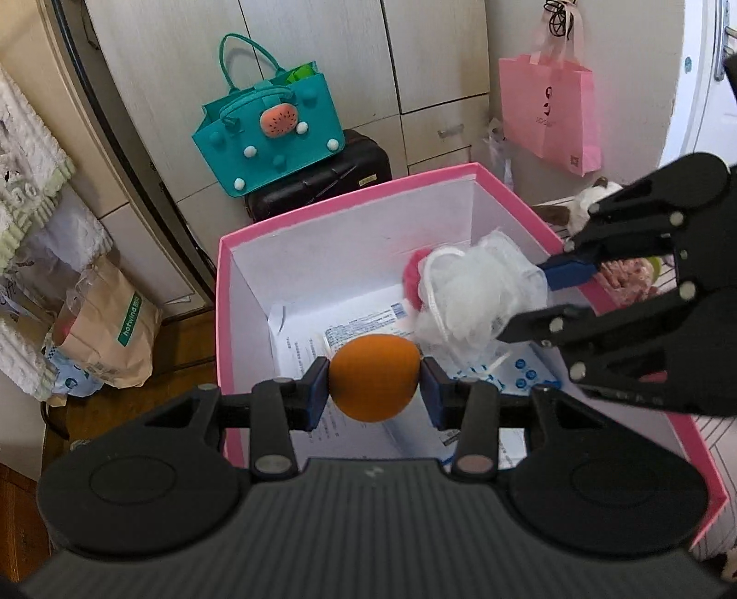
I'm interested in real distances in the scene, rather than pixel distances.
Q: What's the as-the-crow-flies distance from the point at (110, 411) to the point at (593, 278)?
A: roughly 57.9 inches
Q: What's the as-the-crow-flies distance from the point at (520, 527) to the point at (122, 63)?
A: roughly 38.1 inches
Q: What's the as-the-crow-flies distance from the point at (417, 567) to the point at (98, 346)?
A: roughly 41.7 inches
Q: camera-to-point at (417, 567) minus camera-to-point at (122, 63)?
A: roughly -19.2 inches
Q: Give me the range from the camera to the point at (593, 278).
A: roughly 6.4 inches
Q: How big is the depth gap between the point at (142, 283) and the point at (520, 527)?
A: roughly 40.6 inches
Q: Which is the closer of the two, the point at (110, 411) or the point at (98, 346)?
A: the point at (98, 346)
